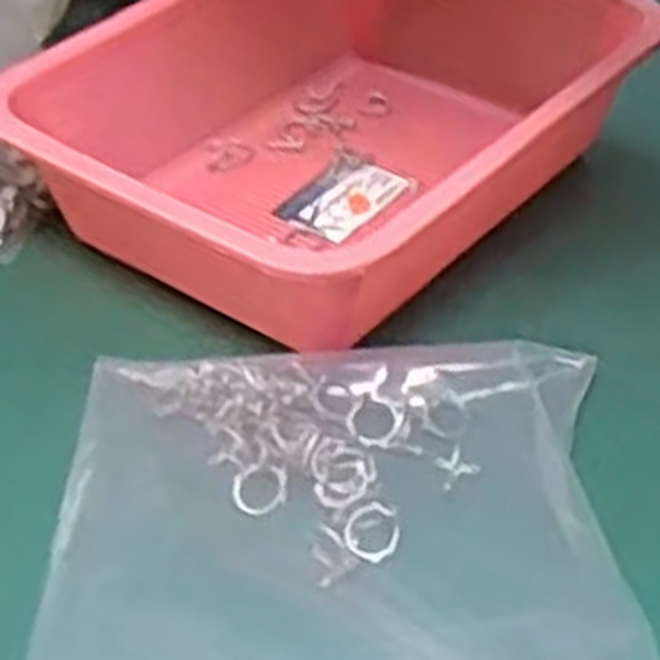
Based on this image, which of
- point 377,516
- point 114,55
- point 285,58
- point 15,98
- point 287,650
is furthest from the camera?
point 285,58

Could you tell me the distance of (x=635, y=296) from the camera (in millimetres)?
618

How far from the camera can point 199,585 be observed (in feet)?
1.539

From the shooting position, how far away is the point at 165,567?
0.472m

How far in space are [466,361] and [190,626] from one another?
17.9 centimetres

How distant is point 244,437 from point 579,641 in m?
0.169

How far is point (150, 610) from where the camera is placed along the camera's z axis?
0.453 metres

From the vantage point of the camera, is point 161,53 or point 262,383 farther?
point 161,53

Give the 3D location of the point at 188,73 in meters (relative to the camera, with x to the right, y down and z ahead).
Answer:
(-0.076, -0.138, 0.716)

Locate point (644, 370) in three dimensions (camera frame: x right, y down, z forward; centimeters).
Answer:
(14.3, 1.8, 58.0)

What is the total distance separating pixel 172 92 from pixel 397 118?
124 millimetres

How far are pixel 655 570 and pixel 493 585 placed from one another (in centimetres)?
6.3

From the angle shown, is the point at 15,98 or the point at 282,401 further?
the point at 15,98

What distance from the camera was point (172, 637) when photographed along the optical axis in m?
0.445

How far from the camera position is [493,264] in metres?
0.630

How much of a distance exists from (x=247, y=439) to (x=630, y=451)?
0.159 m

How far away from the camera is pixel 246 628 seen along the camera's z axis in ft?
1.500

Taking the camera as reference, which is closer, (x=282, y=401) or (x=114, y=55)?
(x=282, y=401)

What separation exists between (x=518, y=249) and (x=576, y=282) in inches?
1.37

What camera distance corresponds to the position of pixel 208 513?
50.3 cm

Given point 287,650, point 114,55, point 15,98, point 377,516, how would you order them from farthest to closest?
point 114,55 → point 15,98 → point 377,516 → point 287,650

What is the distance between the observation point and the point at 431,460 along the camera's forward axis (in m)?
0.528

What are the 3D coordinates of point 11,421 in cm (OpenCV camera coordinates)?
(-13.0, 3.8, 53.6)
